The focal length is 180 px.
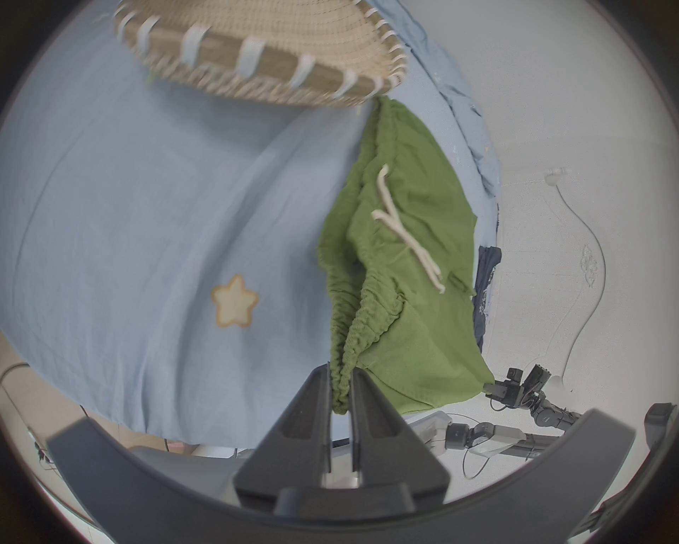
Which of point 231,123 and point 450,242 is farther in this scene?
point 450,242

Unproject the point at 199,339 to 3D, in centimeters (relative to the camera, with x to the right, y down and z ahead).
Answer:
(-9.7, 4.6, 10.4)

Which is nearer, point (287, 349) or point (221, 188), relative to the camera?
point (221, 188)

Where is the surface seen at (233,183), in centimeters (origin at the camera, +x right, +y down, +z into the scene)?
(-7.5, -6.3, 11.1)

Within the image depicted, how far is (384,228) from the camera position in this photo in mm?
178

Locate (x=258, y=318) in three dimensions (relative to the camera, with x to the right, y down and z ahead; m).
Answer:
(-0.062, 0.036, 0.131)

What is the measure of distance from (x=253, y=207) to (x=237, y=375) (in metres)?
0.129

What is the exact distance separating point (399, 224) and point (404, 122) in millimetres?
181

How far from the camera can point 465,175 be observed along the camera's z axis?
462 mm

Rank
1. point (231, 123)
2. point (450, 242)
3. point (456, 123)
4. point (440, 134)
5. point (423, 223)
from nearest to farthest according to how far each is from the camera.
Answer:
point (231, 123) < point (423, 223) < point (450, 242) < point (440, 134) < point (456, 123)

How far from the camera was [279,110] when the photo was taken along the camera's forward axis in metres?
0.123

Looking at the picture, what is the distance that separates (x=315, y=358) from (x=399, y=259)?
131mm

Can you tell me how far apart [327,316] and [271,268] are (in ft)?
0.229

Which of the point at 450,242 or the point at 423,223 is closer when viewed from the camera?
the point at 423,223

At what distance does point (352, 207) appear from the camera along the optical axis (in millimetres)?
161

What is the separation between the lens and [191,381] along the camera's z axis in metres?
0.098

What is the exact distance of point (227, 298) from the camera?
4.60 inches

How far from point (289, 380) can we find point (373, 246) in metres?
0.145

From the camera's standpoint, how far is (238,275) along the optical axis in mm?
121

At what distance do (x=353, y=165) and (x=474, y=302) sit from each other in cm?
59.8

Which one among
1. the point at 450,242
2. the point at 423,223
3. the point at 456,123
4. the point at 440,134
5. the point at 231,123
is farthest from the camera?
the point at 456,123

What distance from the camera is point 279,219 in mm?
137

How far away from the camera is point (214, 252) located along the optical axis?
10.9cm
